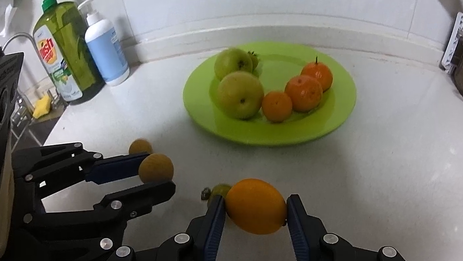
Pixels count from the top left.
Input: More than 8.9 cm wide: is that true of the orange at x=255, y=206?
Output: no
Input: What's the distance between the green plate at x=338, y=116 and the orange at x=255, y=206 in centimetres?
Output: 14.3 cm
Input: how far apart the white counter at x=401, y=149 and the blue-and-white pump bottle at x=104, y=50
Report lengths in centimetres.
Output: 48.1 cm
